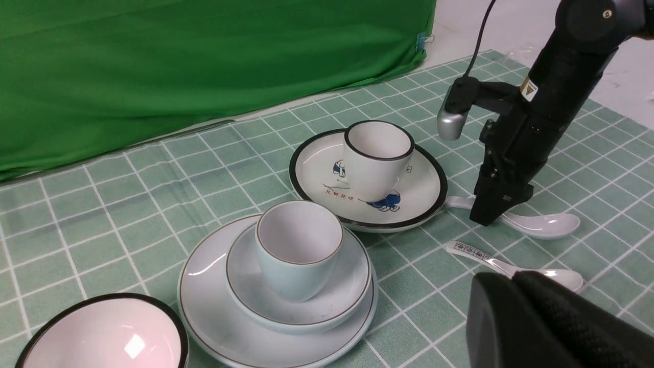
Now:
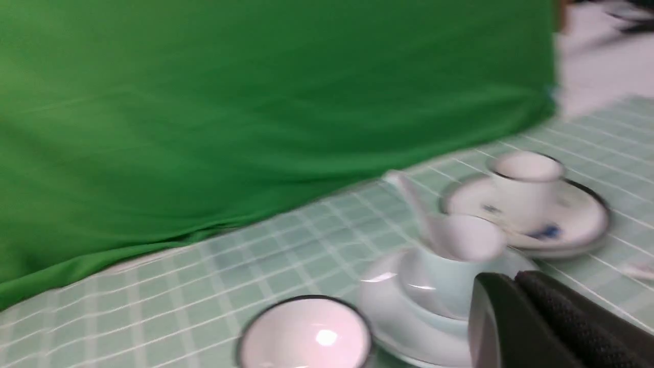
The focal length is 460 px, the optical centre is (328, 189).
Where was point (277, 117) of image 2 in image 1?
[94, 38]
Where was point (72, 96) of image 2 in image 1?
out of view
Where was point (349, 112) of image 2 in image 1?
[193, 39]
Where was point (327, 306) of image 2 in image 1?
[139, 307]
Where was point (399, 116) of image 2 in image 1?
[255, 49]
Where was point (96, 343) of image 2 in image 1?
out of view
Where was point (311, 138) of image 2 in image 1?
[143, 67]
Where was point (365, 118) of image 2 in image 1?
[213, 49]
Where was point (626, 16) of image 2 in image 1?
out of view
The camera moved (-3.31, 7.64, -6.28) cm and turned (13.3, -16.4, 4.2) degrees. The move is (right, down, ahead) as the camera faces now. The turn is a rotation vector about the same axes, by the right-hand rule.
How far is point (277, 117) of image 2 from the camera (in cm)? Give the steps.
Match in image 1: (94, 38)
Lens distortion: small
Corrected for the turn = (94, 38) rotated by (-13.3, 16.4, -4.2) degrees = (243, 169)
Parallax in y = 169 − 117 = 52 px
Pixels from centre = 169 − 189 = -20 px
Depth = (focal length × move down − pixels from centre × move ahead) / parallax = (460 × 7.64 − (-20) × (-6.28)) / 52 = (3514.4 − 125.6) / 52 = 3388.8 / 52 = 65.2 cm
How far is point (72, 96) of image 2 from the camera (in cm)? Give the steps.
Match in image 1: out of view, so can't triangulate
Depth by eye ≈ 53.5 cm
